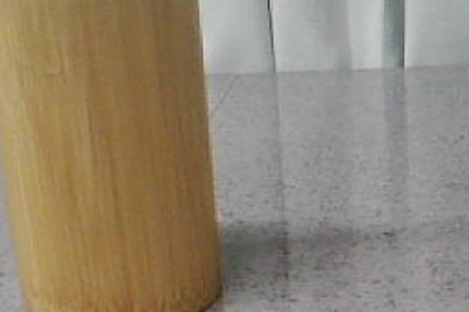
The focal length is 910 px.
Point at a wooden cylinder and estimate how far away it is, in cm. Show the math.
Position in the image: (87, 45)
Edges: (0, 160), (207, 138)
Size in the image = √((207 − 0)² + (160 − 138)²) = 208 px
Actual size ≈ 7.5 cm
Distance from the camera = focal length × actual size / size in the image = 910 × 7.5 / 208 = 32.8 cm
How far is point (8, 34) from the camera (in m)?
0.31
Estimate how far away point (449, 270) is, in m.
0.39
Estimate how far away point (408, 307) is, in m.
0.36
